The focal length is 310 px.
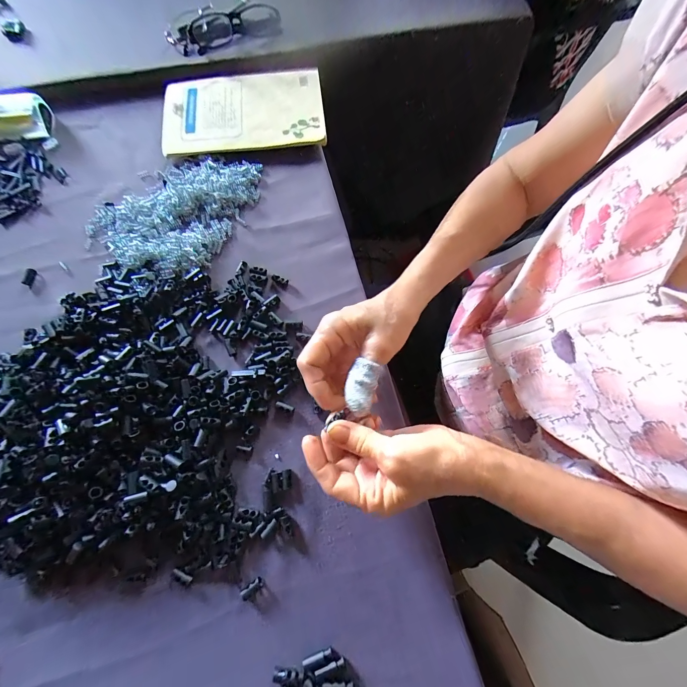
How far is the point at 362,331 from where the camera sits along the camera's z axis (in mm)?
247

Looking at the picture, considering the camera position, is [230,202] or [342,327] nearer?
[342,327]

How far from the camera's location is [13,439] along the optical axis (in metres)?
0.27

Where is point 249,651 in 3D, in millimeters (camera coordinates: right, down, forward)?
(-77, 251, 256)

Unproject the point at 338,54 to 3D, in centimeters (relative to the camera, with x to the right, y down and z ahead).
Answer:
(-0.7, -43.3, 47.0)

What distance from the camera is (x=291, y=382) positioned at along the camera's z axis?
0.32m

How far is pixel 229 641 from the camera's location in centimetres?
26.0

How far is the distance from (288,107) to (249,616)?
56.5 cm

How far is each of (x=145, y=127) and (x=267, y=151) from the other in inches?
7.27

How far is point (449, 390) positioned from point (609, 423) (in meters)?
0.15

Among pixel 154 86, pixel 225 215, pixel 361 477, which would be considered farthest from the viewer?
pixel 154 86

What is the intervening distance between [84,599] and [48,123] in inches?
21.86

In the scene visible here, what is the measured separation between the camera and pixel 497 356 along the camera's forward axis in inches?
11.50

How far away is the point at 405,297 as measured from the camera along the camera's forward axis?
0.26 m

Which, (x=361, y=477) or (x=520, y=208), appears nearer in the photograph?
(x=361, y=477)

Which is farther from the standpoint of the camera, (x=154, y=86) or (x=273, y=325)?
(x=154, y=86)

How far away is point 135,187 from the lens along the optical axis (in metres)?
0.39

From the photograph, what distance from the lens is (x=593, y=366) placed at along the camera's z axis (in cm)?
21.8

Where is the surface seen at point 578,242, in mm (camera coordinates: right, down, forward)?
(174, -75, 231)

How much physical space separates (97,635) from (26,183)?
1.631 feet

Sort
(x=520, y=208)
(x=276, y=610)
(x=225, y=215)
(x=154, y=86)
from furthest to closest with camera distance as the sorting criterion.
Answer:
(x=154, y=86)
(x=225, y=215)
(x=520, y=208)
(x=276, y=610)

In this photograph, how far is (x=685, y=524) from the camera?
0.730 ft

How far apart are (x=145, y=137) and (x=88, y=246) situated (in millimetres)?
173
